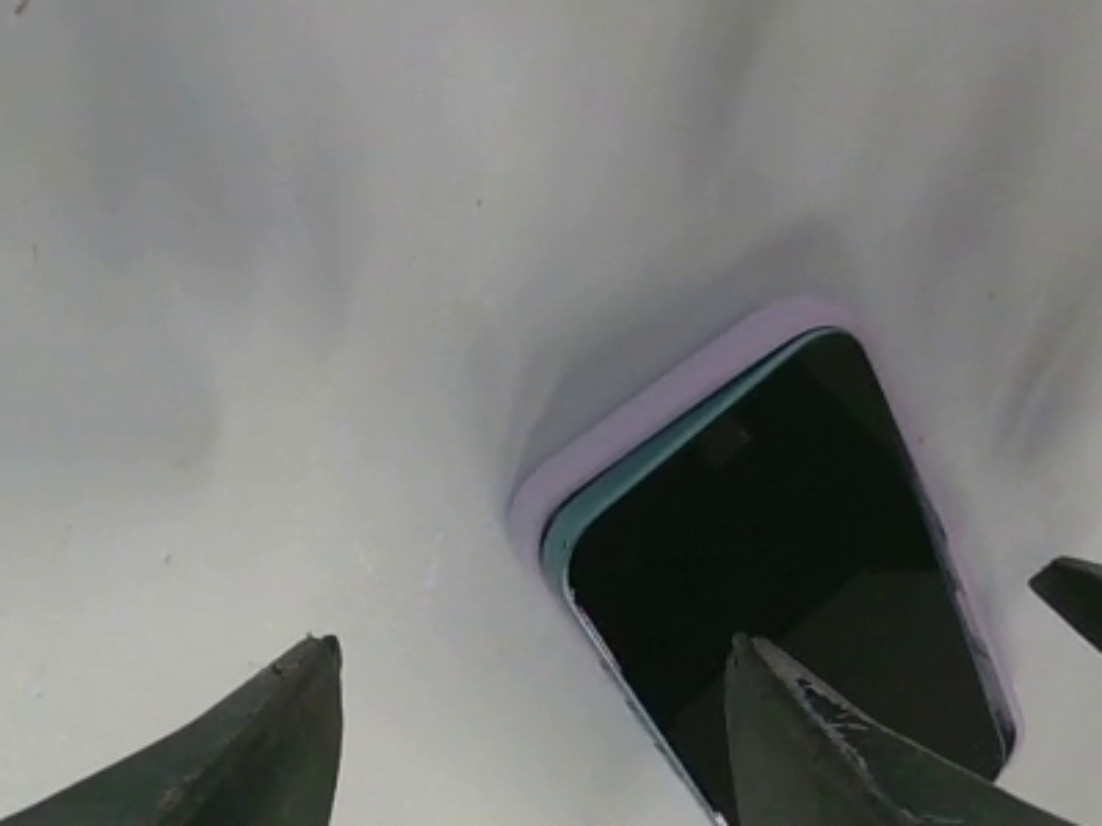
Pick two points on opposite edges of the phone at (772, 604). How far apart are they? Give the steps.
Real span ~ 7.3 cm
Opposite edges: (622, 692), (933, 511)
Apparent span = sqrt((933 - 622)**2 + (692 - 511)**2) = 360 px
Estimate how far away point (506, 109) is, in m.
0.161
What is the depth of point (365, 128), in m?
0.156
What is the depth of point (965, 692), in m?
0.252
